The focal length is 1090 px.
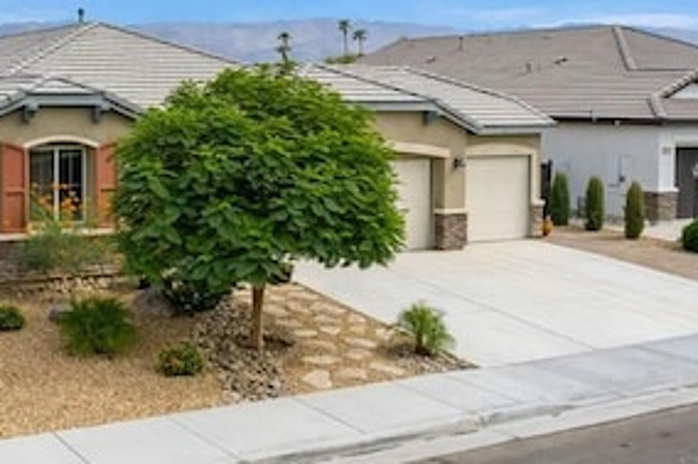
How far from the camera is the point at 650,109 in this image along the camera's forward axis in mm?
28589

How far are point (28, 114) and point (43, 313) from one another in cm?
366

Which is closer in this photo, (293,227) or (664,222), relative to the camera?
(293,227)

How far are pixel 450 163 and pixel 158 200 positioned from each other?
11418 mm

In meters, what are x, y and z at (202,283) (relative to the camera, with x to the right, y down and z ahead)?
(-1.90, 0.67, 13.98)

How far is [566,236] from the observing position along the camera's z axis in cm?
2549

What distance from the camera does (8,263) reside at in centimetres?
1737

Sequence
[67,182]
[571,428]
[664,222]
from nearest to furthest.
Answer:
[571,428] → [67,182] → [664,222]

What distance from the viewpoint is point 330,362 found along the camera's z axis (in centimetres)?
1400

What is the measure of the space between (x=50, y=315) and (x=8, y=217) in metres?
2.86

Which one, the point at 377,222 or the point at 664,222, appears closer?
the point at 377,222

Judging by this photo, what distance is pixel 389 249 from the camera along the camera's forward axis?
13377 mm

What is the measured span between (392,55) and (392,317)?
3110 centimetres

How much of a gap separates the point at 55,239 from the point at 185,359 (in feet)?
15.2

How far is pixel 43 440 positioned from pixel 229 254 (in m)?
3.28

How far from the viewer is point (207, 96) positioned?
45.8ft

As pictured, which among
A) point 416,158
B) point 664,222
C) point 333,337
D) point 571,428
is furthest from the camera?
point 664,222

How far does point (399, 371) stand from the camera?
13749 millimetres

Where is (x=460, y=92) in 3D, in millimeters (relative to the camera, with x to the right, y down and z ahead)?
(2659, -3396, 26613)

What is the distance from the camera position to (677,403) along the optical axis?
13.0m

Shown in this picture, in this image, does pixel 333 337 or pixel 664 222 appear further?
pixel 664 222

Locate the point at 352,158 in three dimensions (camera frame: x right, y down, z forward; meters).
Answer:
(0.03, -0.91, 13.47)

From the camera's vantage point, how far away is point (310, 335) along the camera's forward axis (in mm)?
15275
